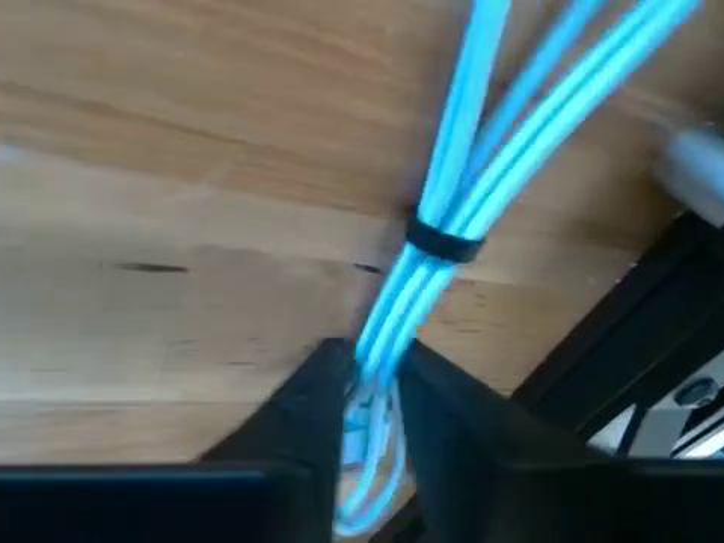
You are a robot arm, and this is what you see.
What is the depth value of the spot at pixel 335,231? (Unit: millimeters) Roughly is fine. 82
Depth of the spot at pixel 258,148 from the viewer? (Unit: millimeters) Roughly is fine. 67
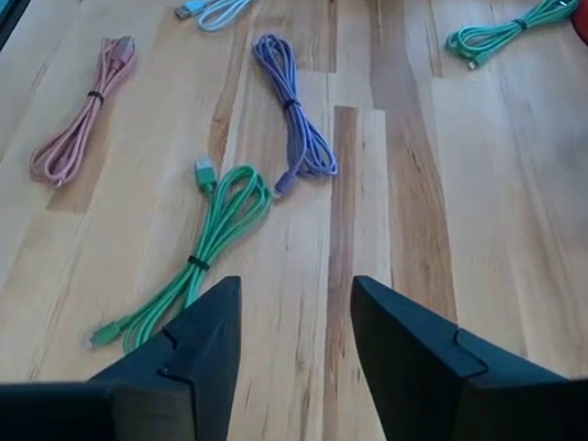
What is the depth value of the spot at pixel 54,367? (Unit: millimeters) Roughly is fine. 247
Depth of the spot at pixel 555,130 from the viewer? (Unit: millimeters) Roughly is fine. 375
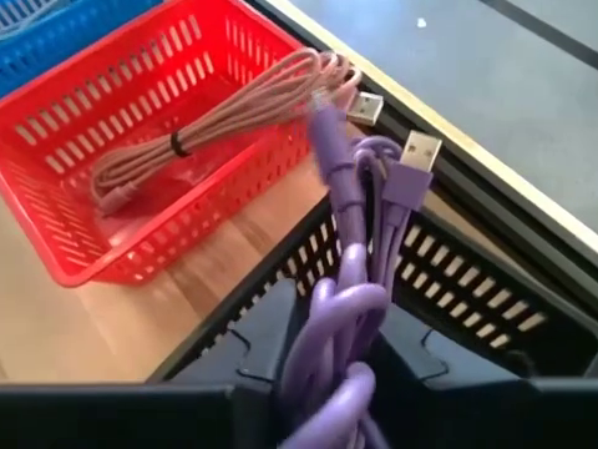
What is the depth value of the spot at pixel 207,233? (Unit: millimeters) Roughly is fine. 216
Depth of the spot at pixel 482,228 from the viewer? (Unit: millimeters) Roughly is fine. 198
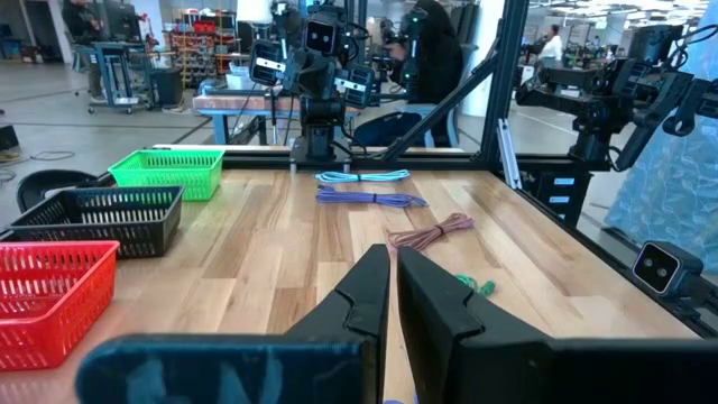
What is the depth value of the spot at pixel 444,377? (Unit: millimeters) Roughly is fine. 66
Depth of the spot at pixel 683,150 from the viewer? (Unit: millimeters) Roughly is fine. 2225
